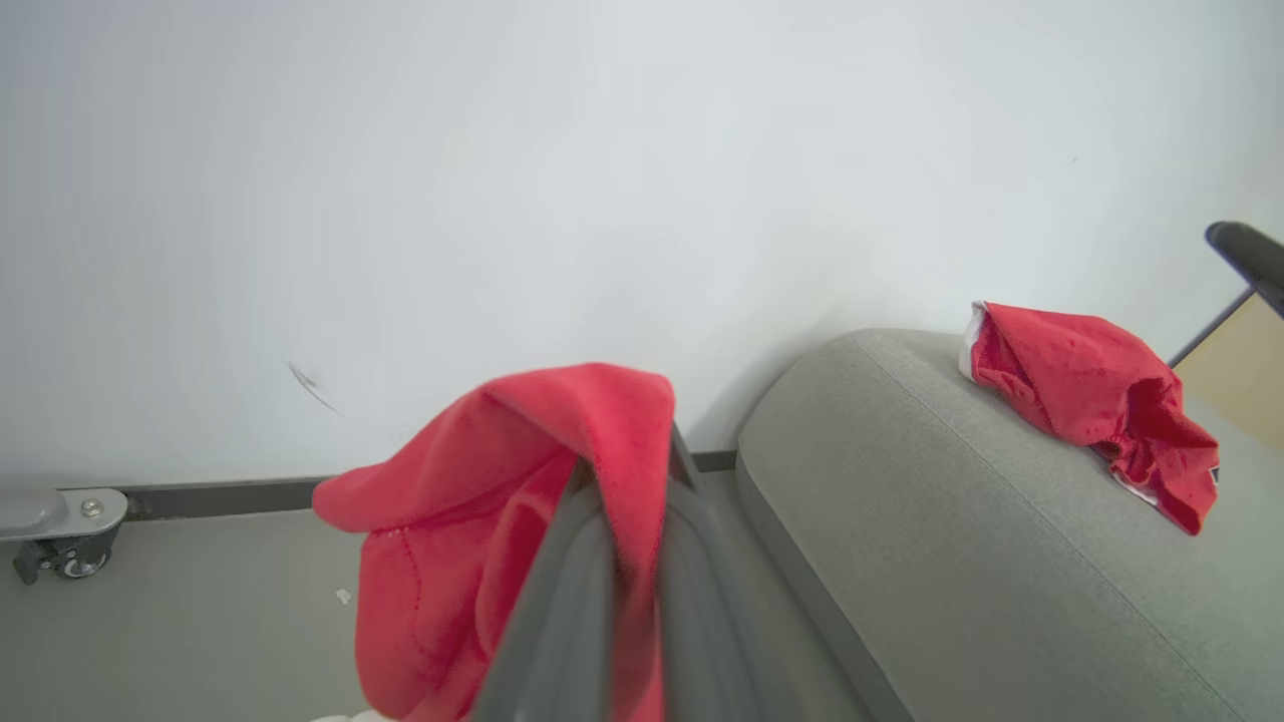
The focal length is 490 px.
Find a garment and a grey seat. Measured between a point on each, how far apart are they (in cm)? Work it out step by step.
Garment: pixel (1080, 377), depth ≈ 43.9 cm
Grey seat: pixel (1014, 600), depth ≈ 40.1 cm
Difference in the image plane ≈ 20.7 cm
Depth difference = 43.9 - 40.1 = 3.8 cm
Distance = √(difference in the image plane² + depth difference²) = √(20.7² + 3.8²) = 21.0 cm
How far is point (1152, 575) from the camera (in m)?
0.363
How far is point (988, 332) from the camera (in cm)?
51.6
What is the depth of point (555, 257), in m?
0.454
